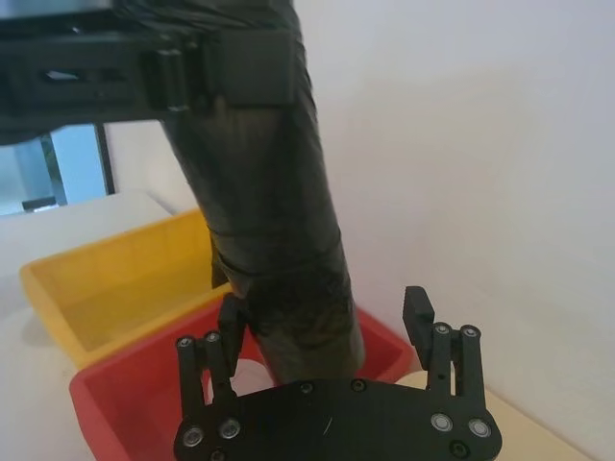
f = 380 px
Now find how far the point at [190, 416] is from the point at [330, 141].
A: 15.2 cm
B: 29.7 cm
B
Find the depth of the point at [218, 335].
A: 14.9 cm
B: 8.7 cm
A
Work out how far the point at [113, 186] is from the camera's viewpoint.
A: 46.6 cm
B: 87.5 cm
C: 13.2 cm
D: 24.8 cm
B
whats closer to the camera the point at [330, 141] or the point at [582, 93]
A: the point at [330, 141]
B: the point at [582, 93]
B
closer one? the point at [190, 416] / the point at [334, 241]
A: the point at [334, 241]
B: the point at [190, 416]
B
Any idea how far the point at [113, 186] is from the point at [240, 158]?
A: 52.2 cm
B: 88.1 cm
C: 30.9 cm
B
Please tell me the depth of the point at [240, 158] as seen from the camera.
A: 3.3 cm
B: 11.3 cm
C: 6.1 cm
B
